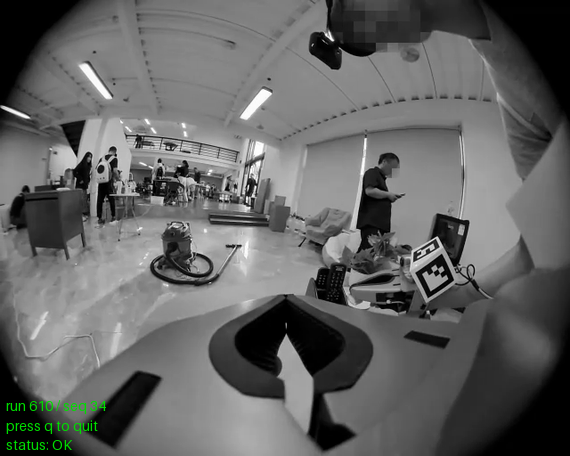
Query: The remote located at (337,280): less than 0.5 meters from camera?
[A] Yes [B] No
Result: A
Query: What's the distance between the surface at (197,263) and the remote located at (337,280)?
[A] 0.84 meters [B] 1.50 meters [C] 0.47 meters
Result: B
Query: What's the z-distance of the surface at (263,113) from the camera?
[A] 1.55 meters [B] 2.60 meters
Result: B
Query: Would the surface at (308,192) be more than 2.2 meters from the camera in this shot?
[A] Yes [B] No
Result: A
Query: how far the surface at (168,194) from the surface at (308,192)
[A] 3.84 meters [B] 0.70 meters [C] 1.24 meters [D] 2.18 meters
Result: A
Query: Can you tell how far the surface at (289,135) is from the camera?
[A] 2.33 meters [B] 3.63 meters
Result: B
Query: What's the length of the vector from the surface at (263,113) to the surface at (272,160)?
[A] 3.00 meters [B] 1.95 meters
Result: B
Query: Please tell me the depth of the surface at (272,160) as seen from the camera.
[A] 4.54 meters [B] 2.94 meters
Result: A
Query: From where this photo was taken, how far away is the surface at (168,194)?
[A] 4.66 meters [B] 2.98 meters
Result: B
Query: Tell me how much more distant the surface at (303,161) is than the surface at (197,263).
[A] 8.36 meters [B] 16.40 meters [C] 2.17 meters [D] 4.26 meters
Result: C
